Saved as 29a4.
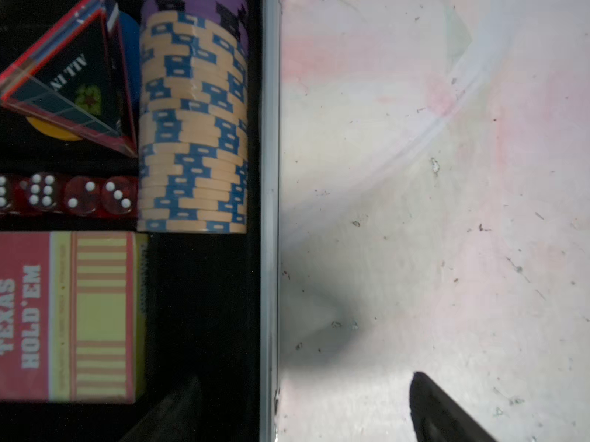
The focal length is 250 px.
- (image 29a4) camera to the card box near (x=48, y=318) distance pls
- 3.9 inches
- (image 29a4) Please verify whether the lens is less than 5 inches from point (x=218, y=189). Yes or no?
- yes
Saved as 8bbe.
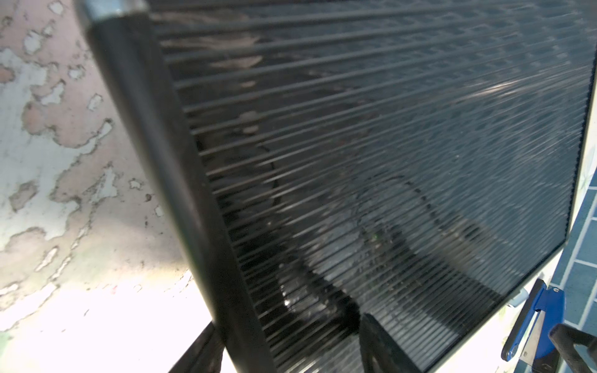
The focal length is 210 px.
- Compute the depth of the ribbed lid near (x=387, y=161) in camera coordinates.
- 3.2 inches
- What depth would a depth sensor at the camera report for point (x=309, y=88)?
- 2.5 inches
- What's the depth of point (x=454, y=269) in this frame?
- 4.7 inches
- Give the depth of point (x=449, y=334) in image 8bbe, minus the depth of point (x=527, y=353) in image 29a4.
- 0.8 inches
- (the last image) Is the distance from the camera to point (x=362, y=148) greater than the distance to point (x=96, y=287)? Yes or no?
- no
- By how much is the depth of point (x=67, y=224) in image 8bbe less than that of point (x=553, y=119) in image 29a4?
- 0.8 inches
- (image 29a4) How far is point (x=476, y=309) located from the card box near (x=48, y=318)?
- 7.1 inches
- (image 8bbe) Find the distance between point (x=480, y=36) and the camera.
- 3.5 inches
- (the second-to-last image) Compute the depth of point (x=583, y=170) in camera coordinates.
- 4.4 inches
